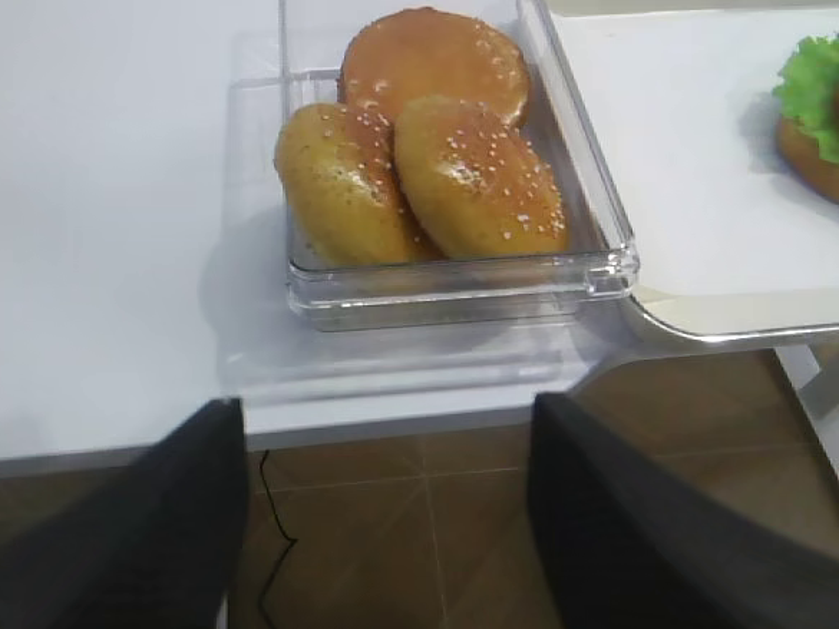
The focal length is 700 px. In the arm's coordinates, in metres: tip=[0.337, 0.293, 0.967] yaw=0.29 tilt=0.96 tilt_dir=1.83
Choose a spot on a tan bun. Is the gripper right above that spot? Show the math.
Tan bun: pixel (484, 195)
Where the gripper would land: (362, 624)
Offset right in the image ≈ 0.042 m
Offset up in the image ≈ 0.136 m
Image right, in the arm's axes = (cos(yaw), sin(yaw)) = (cos(0.29), sin(0.29)) = (0.958, 0.286)
Image up, in the arm's axes = (-sin(yaw), cos(yaw)) = (-0.286, 0.958)
Move = offset right * image right + offset up * image up = 0.042 * (0.958, 0.286) + 0.136 * (-0.286, 0.958) = (0.001, 0.142) m
Goal = tip + move = (0.337, 0.293) + (0.001, 0.142) = (0.338, 0.435) m
Distance to move = sqrt(0.001^2 + 0.142^2) = 0.142 m
Lined up (within 0.02 m)? 0.142 >= 0.02, so no
